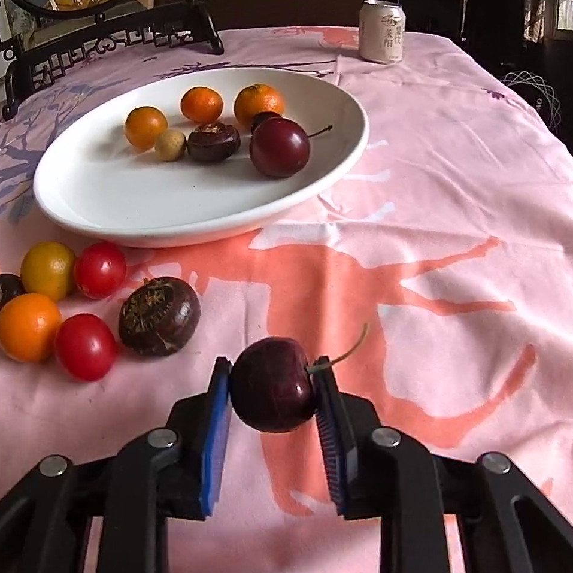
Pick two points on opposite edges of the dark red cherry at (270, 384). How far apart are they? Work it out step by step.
Real size ≈ 3.1 cm
Edges: (261, 340), (281, 433)
Apparent size = √((281 - 261)² + (433 - 340)²) = 95 px
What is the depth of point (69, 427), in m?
0.14
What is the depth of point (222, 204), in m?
0.23
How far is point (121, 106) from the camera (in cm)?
31.1
